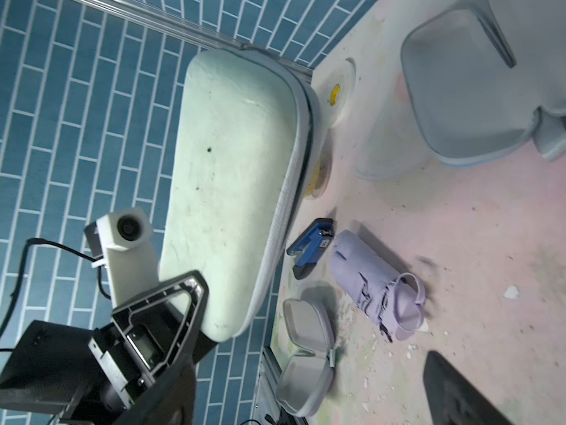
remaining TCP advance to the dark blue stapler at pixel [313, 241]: 0.369m
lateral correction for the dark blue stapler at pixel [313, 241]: right
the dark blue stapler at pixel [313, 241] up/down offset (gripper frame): down: 0.197m
